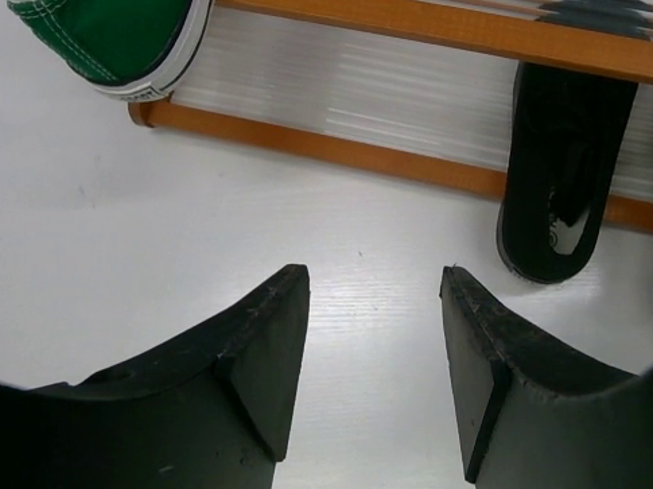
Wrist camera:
Q1. Imagine arms parked at each side of the frame. Which arm, right or left, would need to stretch less to reach the plain all-black canvas shoe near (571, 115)?
A1. right

Q2. Suppose the image is cut down the middle and the two halves trade places. Would the plain all-black canvas shoe then sit in the right-hand half?
A2. no

